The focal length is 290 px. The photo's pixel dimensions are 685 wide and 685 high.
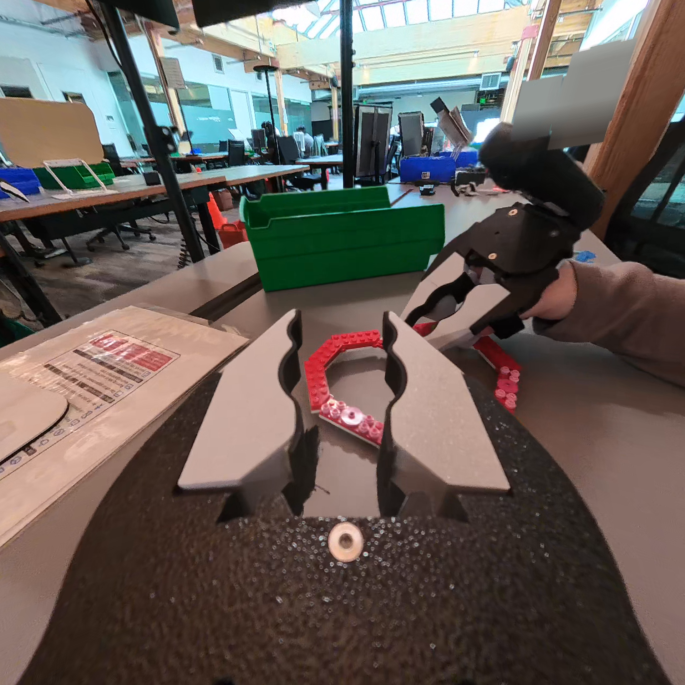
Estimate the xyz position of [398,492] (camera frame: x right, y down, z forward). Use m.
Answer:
(0.035, 0.094, 0.180)

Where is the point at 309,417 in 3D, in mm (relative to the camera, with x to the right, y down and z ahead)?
(-27, 61, 232)

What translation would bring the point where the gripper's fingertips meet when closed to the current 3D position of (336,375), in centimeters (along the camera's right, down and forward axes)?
(-0.6, 4.6, 12.1)

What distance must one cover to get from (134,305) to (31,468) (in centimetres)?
25.0

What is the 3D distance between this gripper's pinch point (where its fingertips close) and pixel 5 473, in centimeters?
25.8

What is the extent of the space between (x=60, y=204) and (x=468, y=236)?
5.221ft

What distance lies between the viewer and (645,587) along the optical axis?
5.56 inches

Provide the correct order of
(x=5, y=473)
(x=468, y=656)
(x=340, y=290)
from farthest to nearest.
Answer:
(x=340, y=290), (x=5, y=473), (x=468, y=656)

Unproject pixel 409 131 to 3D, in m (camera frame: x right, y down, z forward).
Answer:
(0.542, -1.700, 2.315)

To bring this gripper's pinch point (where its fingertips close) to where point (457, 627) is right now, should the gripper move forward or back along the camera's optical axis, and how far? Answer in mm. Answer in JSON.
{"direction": "back", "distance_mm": 111}

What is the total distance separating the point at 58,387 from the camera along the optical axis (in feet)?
0.870

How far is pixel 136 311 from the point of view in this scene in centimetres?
38.2

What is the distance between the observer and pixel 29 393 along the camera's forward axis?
10.07 inches

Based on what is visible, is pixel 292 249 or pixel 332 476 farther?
pixel 292 249

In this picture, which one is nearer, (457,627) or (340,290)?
(457,627)

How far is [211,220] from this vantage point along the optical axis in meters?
2.270

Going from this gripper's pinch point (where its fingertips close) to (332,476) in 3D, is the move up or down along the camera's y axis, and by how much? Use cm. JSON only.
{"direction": "down", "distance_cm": 10.5}

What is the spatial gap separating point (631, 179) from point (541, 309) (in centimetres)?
144.7

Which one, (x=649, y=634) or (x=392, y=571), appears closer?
(x=392, y=571)

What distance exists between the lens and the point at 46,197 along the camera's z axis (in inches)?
49.61

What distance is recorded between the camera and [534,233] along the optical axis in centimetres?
22.4

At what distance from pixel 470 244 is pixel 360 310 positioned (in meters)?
0.156

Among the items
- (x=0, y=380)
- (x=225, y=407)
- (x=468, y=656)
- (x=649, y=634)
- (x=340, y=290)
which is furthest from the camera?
(x=340, y=290)

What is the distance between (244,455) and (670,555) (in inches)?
9.04

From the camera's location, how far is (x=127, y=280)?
8.278ft

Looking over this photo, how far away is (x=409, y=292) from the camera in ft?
1.348

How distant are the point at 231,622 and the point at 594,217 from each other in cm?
30.3
